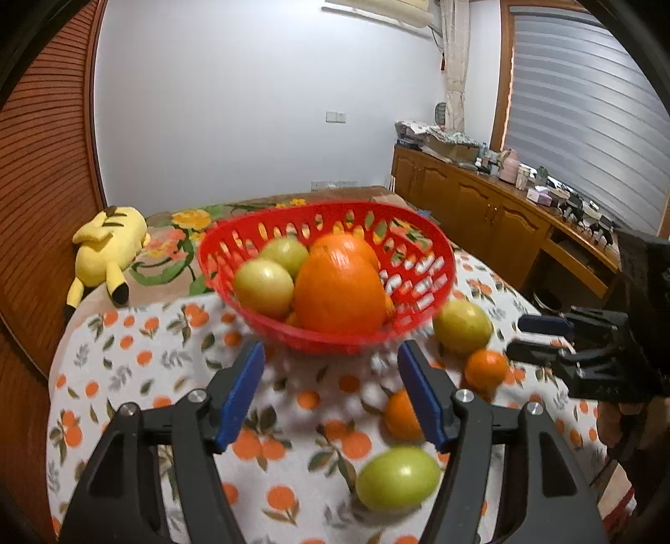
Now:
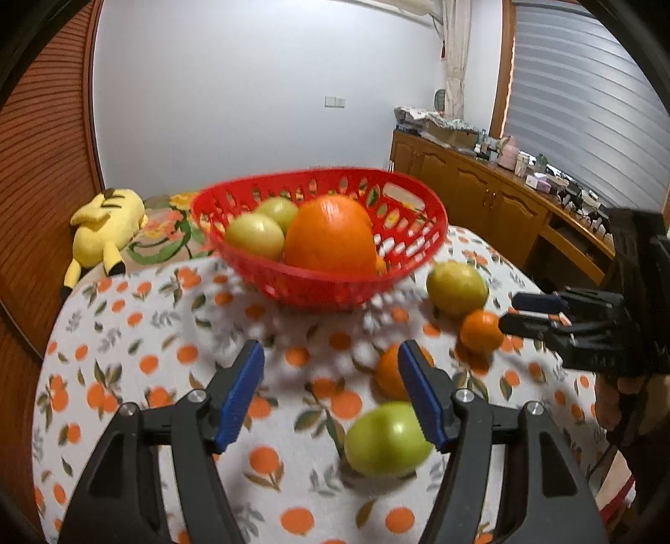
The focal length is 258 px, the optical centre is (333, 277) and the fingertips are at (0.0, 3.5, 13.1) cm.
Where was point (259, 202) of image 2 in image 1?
[265, 240]
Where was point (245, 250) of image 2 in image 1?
[254, 299]
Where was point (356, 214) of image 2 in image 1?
[364, 260]
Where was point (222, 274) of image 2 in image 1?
[229, 312]
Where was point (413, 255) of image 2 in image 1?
[421, 295]
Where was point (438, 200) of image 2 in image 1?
[444, 237]
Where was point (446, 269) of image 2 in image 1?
[452, 308]
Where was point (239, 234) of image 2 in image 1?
[247, 282]
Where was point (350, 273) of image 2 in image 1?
[360, 326]
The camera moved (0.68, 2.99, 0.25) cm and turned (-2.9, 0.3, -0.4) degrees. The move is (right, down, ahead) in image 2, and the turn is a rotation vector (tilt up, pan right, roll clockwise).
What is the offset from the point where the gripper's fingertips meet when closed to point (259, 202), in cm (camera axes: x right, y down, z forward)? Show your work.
In image 1: (265, 240)
Lens distortion: too large to triangulate
Depth ≈ 30.9 cm
Right of the camera ≈ -9.4 cm
Down from the camera ≈ -9.6 cm
Offset = (right, down, depth) − fingertips = (-9.4, -9.6, 30.9) − (0.0, 3.5, 13.1) = (-9.4, -13.1, 17.8) cm
Between the fingers? no
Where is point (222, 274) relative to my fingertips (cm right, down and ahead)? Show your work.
In image 1: (229, 312)
Lens distortion: too large to triangulate
Depth ≈ 28.4 cm
Right of the camera ≈ -13.1 cm
Down from the camera ≈ -0.4 cm
Offset = (right, down, depth) − fingertips = (-13.1, -0.4, 28.4) − (0.0, 3.5, 13.1) = (-13.1, -3.9, 15.3) cm
Between the fingers? no
